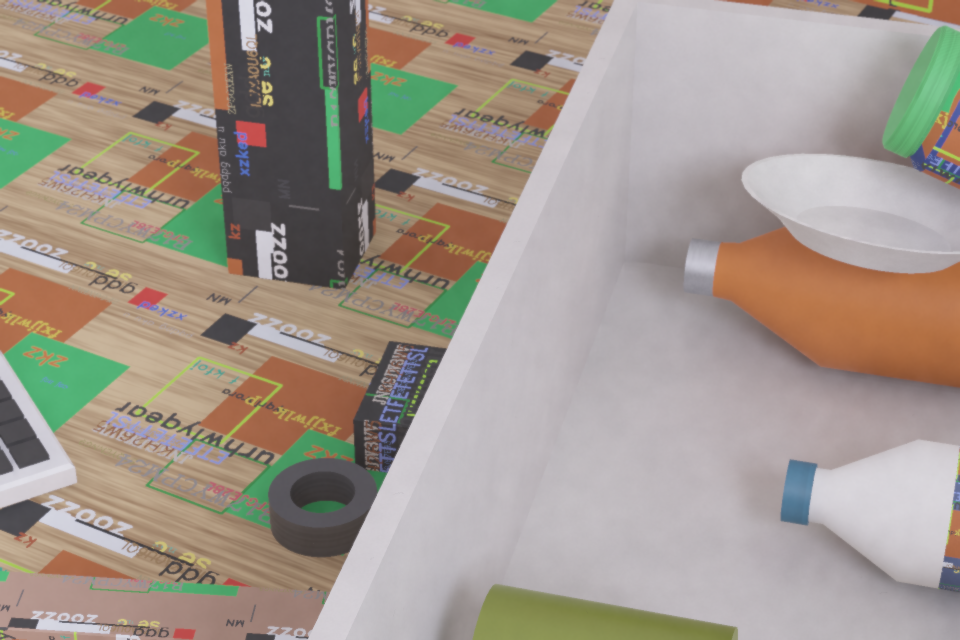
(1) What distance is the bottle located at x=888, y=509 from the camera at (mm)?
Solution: 940 millimeters.
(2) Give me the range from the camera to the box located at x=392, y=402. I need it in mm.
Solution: 1043 millimeters.
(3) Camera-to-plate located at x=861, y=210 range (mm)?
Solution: 1071 millimeters.
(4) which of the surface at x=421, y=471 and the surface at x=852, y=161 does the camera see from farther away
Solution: The surface at x=852, y=161.
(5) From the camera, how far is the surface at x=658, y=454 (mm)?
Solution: 1056 millimeters.
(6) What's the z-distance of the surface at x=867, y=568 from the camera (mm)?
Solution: 984 millimeters.
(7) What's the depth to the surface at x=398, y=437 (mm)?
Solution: 1032 millimeters.
